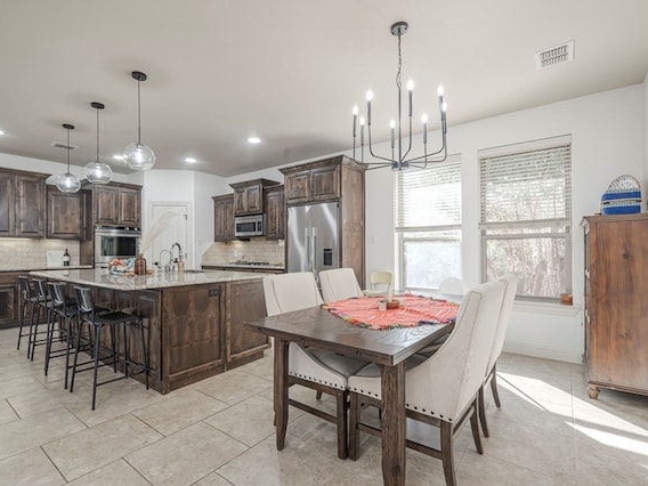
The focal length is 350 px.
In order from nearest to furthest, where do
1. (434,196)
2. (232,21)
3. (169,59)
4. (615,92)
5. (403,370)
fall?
(403,370) < (232,21) < (169,59) < (615,92) < (434,196)

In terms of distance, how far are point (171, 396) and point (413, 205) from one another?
12.2 ft

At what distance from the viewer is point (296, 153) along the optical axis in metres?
5.72

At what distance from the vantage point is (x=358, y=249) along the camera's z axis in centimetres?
510

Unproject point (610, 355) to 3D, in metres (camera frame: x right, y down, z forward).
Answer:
(2.22, 0.87, 2.74)

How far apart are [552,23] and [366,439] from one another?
10.1ft

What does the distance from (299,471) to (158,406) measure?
4.48 feet

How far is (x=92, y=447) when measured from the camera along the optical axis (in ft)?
6.73

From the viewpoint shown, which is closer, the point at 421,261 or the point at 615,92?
the point at 615,92

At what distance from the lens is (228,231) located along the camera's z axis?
699 centimetres

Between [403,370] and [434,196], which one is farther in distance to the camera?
[434,196]

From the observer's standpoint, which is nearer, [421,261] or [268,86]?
[268,86]

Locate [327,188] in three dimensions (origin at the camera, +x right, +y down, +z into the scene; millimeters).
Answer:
(51, -764, 4874)

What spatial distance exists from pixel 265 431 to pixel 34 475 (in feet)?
4.08

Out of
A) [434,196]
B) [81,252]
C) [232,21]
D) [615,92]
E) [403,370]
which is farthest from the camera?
[81,252]

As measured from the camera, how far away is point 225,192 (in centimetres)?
765

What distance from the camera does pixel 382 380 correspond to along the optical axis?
163cm

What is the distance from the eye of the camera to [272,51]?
274 cm

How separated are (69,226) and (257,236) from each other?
128 inches

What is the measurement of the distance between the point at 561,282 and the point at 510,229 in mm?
768

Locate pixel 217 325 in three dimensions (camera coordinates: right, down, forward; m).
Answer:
(-1.03, 0.80, 3.30)

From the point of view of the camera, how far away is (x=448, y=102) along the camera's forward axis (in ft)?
12.2

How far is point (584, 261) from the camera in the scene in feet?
11.5
